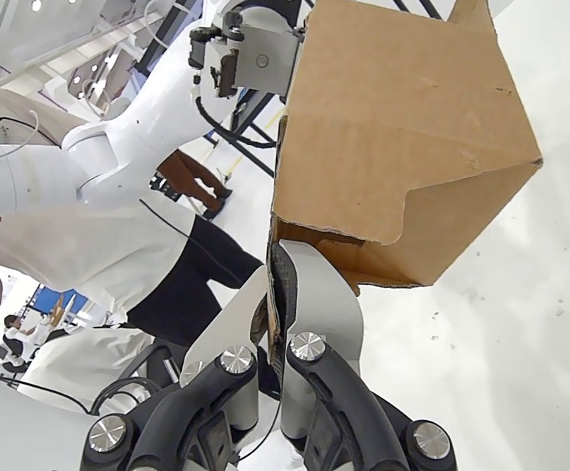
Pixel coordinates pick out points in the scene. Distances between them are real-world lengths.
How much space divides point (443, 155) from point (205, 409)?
0.300ft

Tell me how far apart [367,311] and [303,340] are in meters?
0.296

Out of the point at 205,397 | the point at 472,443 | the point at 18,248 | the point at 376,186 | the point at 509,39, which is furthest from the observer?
the point at 18,248

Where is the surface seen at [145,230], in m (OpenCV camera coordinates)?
(-0.332, -0.007, 0.794)

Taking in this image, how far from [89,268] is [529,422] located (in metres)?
0.804

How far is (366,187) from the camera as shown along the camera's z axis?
101 millimetres

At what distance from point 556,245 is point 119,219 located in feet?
2.543

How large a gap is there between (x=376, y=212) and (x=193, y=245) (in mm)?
819

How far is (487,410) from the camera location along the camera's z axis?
0.226m

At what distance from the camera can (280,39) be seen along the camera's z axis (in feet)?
0.784

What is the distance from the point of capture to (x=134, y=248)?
0.780 m

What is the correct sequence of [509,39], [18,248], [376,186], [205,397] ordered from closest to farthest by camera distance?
[205,397], [376,186], [509,39], [18,248]

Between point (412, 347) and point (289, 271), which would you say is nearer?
point (289, 271)

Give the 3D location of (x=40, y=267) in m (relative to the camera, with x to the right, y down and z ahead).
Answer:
(-0.528, 0.071, 0.716)

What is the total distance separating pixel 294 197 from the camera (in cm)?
10.5

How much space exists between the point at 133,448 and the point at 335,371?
0.046m

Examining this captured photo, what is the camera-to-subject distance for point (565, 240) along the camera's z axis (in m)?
0.249

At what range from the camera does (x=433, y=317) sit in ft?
0.984

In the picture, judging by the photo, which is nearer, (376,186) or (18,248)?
(376,186)

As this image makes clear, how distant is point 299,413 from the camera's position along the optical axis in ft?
0.274

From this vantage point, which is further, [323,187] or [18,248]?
[18,248]

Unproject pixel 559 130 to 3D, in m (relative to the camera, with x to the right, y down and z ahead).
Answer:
(0.246, -0.095, 0.302)

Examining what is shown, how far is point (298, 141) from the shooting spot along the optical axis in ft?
0.350
